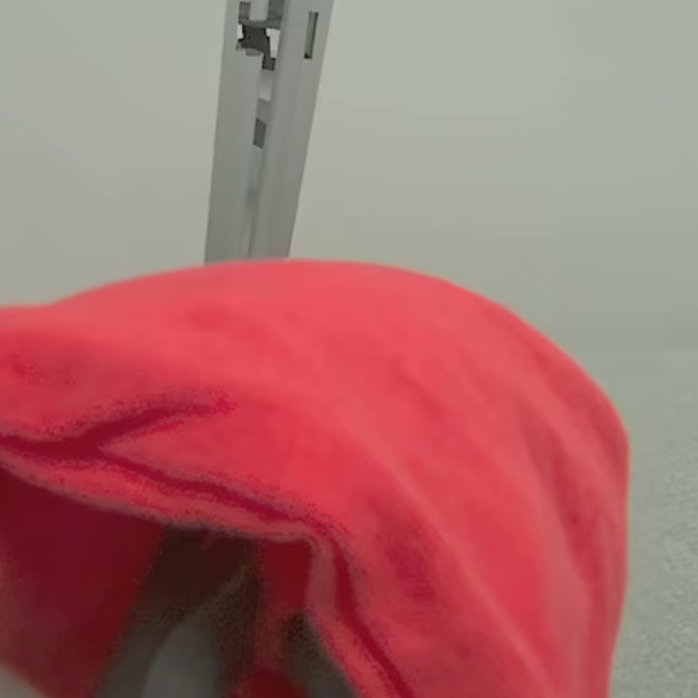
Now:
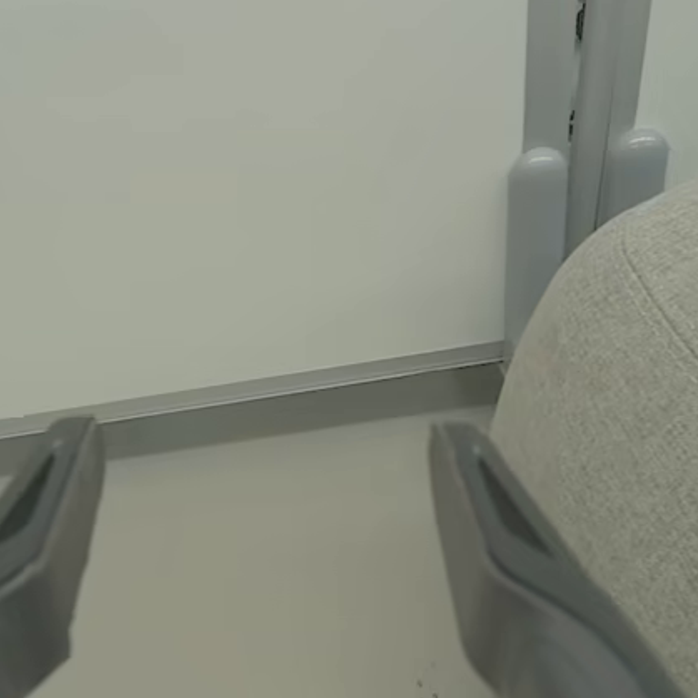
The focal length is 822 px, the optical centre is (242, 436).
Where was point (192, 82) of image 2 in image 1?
out of view
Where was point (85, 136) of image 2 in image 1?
out of view
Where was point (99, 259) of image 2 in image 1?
out of view
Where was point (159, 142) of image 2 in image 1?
out of view
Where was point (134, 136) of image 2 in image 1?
out of view
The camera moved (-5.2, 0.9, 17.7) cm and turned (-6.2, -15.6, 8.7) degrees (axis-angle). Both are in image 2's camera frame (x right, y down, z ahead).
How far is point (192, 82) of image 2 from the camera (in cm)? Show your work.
Match in image 1: out of view, so can't triangulate
Depth by eye ≈ 53.8 cm
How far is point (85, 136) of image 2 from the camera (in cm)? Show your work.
Match in image 1: out of view, so can't triangulate
Depth by eye ≈ 55.7 cm
